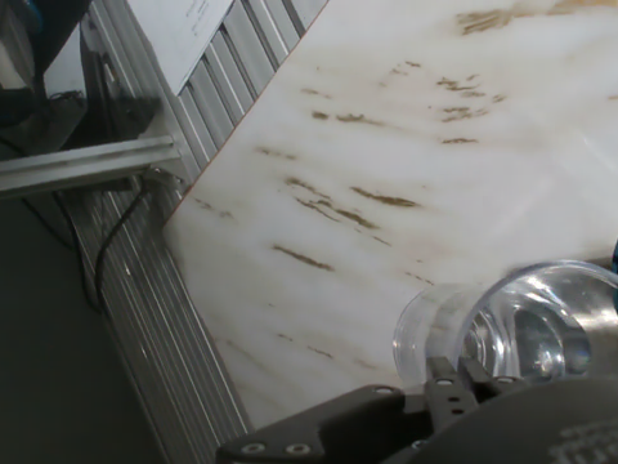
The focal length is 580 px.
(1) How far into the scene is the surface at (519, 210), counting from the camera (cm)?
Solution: Roughly 37.0 centimeters.
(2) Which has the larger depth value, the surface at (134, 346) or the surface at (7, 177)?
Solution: The surface at (134, 346).
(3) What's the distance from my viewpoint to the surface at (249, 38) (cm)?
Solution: Roughly 53.9 centimeters.
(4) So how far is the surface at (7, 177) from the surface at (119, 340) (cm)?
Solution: Roughly 46.5 centimeters.
